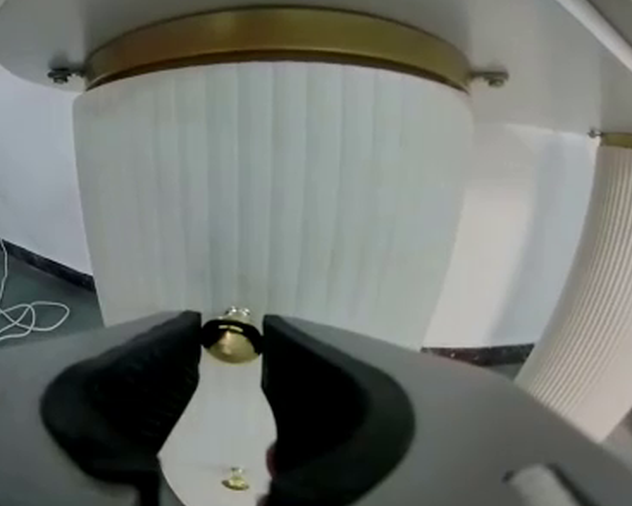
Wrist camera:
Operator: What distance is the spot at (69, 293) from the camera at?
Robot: 31.6 in
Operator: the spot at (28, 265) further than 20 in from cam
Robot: yes
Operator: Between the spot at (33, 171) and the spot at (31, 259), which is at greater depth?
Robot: the spot at (31, 259)
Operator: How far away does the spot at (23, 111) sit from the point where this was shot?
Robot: 20.3 in
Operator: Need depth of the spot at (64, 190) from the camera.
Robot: 26.6 in
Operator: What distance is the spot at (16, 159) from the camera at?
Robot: 23.9 in
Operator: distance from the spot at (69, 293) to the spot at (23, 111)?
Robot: 33.5 in
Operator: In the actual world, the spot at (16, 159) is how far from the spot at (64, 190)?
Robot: 15.6 in
